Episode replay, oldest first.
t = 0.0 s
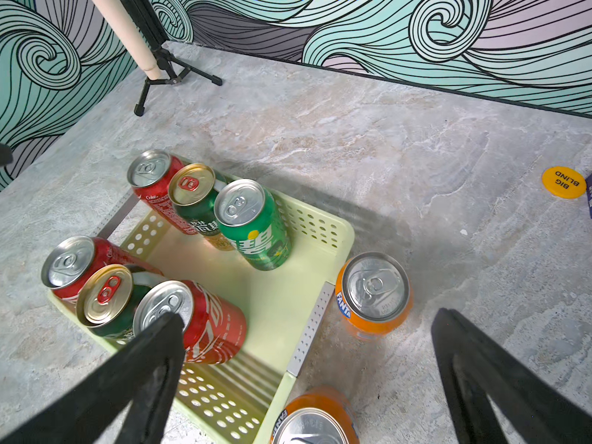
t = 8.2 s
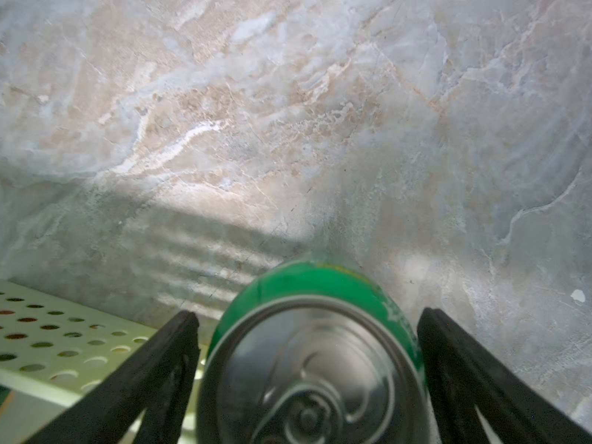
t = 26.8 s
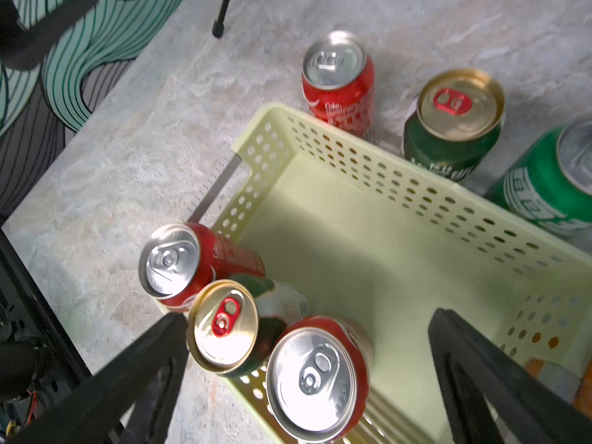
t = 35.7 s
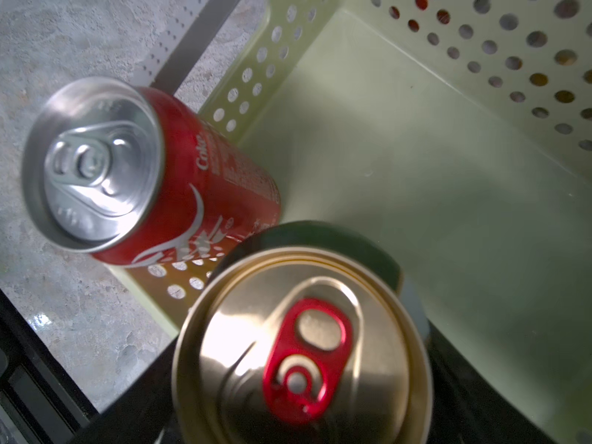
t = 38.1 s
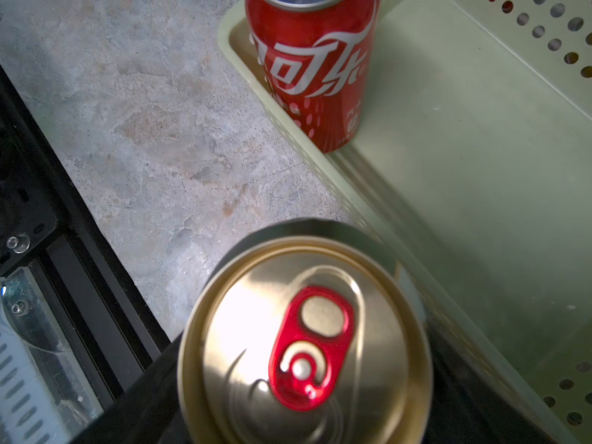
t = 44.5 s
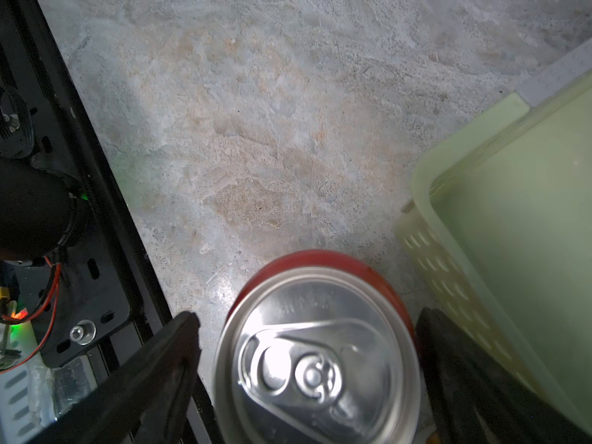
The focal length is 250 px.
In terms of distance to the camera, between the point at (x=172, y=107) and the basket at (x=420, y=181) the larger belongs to the point at (x=172, y=107).
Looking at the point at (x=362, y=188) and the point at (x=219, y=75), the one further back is the point at (x=219, y=75).
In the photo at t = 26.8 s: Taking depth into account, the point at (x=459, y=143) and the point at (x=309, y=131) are 0.129m apart.
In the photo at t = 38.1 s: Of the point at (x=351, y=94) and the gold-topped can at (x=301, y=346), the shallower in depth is the gold-topped can at (x=301, y=346).
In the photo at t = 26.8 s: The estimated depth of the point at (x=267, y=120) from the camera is 0.254m.
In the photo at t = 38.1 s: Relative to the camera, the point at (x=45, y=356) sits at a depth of 0.206m.
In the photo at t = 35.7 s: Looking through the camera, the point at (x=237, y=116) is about 0.178m away.
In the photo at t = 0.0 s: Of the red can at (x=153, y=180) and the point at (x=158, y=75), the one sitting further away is the point at (x=158, y=75).
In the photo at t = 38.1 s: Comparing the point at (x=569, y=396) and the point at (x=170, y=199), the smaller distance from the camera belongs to the point at (x=569, y=396).
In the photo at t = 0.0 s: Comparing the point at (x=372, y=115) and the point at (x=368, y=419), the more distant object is the point at (x=372, y=115).
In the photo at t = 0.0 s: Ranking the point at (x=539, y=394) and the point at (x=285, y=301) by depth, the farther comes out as the point at (x=285, y=301).
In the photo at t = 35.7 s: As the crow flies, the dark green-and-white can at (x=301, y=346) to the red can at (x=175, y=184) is 0.061m.
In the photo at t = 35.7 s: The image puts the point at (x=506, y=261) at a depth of 0.153m.
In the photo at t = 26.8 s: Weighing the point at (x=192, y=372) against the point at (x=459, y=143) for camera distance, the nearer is the point at (x=459, y=143).
